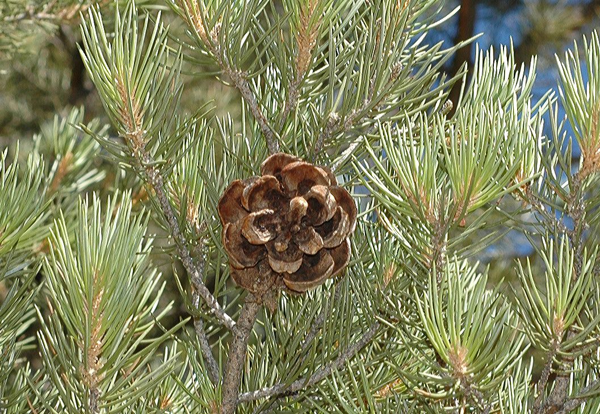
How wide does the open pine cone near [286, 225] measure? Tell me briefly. 5.0 centimeters wide.
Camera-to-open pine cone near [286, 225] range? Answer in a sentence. The camera is 40.2 centimeters from the open pine cone near [286, 225].
